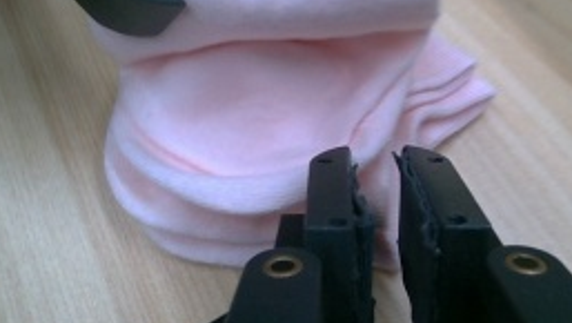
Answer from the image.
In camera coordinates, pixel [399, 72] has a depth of 0.097 m.
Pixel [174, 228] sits 0.116 m from the camera.
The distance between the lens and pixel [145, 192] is 0.115 m.
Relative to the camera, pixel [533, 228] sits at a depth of 0.122 m.
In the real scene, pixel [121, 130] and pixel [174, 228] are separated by 0.025 m, point to point.
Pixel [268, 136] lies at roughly 0.099 m from the camera.
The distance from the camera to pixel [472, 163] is 0.130 m.
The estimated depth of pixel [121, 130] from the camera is 0.112 m.
